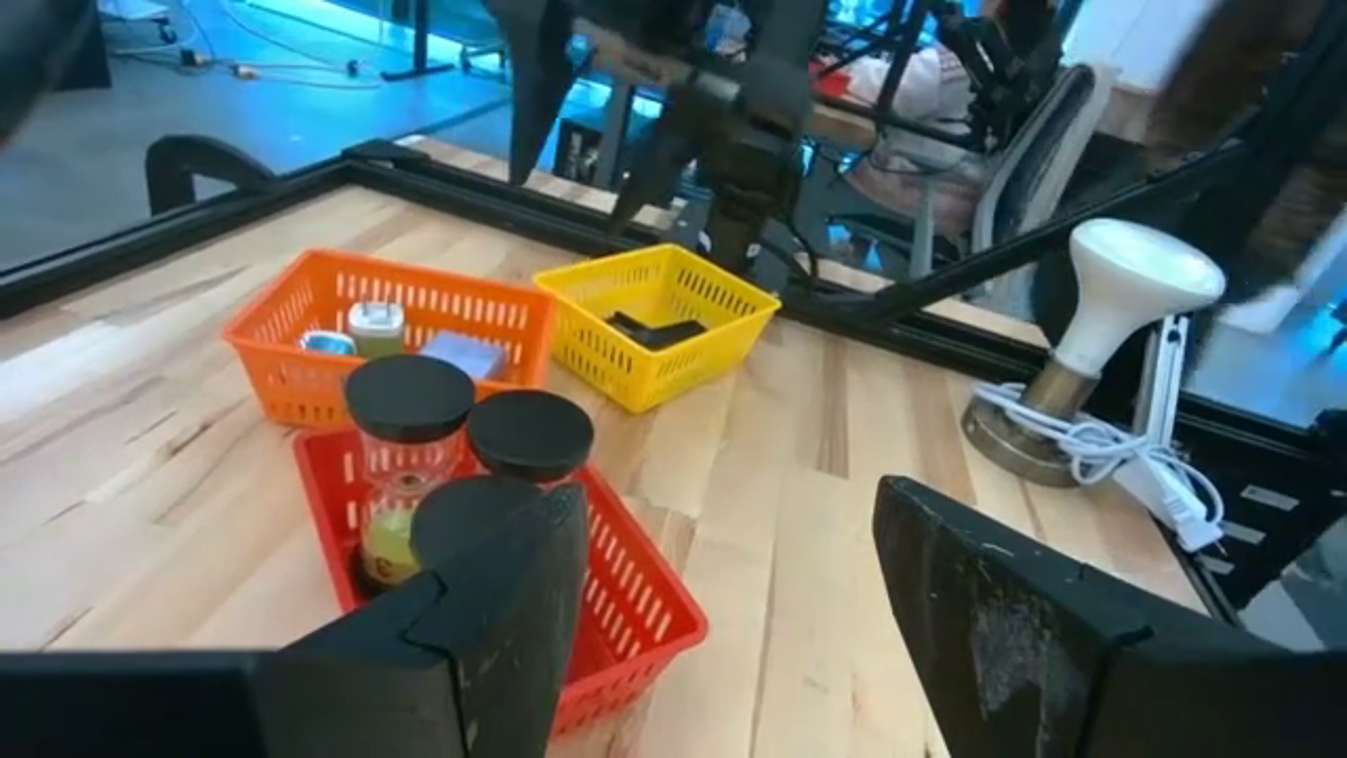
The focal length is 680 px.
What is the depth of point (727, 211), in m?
0.59
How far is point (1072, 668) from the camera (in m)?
0.06
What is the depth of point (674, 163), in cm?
32.6
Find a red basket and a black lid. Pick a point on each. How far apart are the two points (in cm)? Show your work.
Red basket: at (642, 620), depth ≈ 27.2 cm
Black lid: at (409, 390), depth ≈ 24.7 cm
Difference in the image plane ≈ 12.4 cm
Depth difference = 27.2 − 24.7 = 2.5 cm
Straight-line distance = √(difference in the image plane² + depth difference²) = √(12.4² + 2.5²) = 12.6 cm
